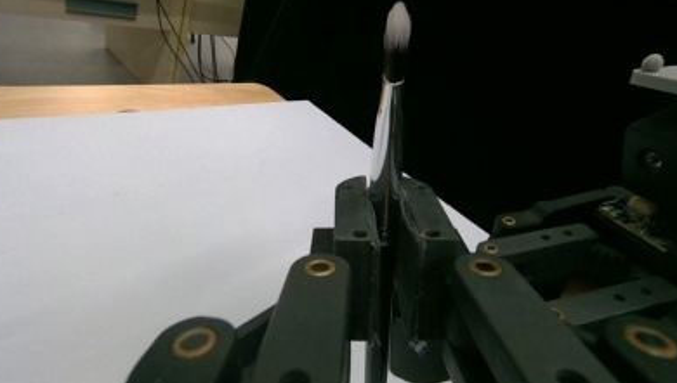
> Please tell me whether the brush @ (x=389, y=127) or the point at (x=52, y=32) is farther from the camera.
the point at (x=52, y=32)
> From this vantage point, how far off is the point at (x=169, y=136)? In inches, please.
15.1 in
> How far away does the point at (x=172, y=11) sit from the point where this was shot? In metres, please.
1.410 m
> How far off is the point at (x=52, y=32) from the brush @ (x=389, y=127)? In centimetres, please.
225.0 cm
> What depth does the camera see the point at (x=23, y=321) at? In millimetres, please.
202 mm
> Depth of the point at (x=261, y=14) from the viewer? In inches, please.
52.6 in
